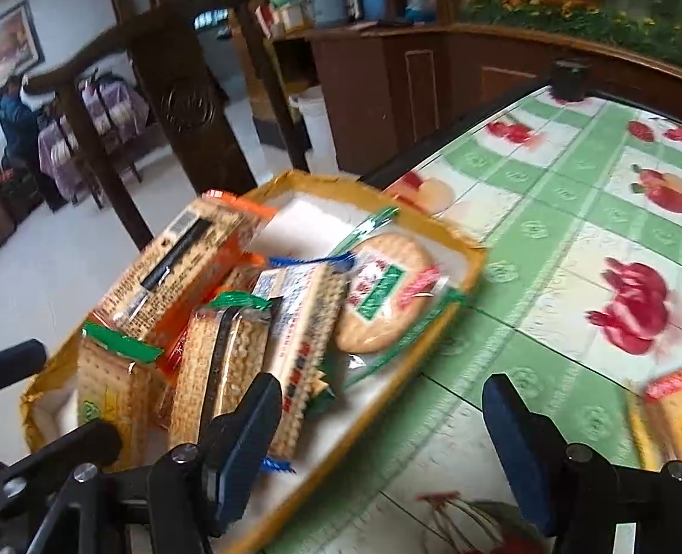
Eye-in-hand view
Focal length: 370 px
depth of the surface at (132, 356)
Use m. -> 0.164 m.
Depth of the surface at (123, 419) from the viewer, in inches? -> 6.1 in.
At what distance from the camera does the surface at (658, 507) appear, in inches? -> 1.9 in.
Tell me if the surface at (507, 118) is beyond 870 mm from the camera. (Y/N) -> N.
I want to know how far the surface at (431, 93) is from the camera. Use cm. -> 129.3 cm.
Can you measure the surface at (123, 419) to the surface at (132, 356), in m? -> 0.033 m.
